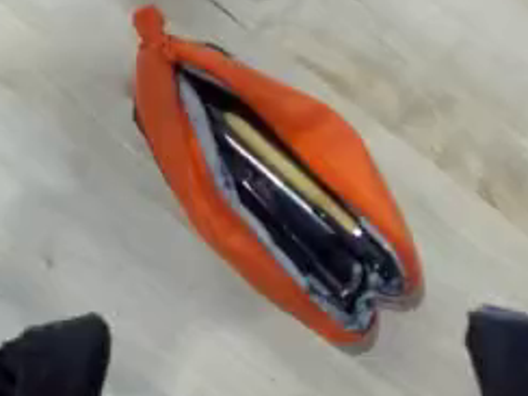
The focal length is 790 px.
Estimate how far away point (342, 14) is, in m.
0.548
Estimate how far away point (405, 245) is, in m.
0.441
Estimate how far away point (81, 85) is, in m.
0.549
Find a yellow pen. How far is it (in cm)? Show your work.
Pixel: (293, 172)
Opposite edges: (223, 112), (361, 233)
Apparent size = √((361 - 223)² + (233 - 112)²) = 184 px
True size ≈ 11.0 cm
Depth = focal length × true size / apparent size = 790 × 11.0 / 184 = 47.2 cm
